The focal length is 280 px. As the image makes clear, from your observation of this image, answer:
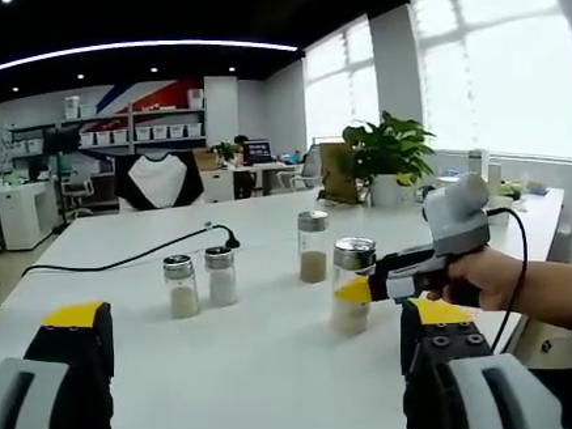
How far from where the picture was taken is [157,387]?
23.3 centimetres

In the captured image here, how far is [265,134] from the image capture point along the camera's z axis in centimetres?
562.0

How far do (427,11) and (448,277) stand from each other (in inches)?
117.64

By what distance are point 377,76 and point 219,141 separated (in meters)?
3.299

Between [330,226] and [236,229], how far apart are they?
28.3cm

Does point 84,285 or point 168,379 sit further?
point 84,285

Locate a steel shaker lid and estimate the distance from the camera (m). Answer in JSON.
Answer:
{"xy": [355, 253], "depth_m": 0.313}

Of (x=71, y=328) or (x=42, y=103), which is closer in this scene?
(x=71, y=328)

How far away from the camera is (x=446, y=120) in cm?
220.5

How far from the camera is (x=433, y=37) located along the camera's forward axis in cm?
201.0

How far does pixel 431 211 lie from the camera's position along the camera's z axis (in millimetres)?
248

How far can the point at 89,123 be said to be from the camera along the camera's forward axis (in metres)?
4.005

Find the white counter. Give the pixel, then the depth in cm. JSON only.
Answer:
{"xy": [224, 370], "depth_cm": 27.5}

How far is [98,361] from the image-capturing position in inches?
2.60

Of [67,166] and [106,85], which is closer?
[67,166]

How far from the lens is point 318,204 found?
1.116 metres

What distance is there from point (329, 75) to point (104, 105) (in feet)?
13.961

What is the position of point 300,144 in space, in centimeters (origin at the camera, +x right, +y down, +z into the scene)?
(26.1, -121.4, 468.3)

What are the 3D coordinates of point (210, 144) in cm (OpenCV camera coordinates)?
(-144.3, -132.7, 497.9)
